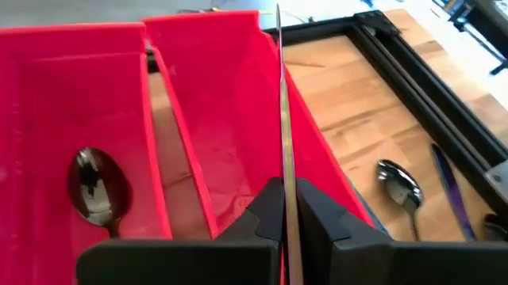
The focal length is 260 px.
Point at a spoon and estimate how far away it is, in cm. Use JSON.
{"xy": [99, 187], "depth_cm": 20.4}
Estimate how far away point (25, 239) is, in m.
0.151
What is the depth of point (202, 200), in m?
0.147
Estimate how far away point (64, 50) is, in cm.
19.8
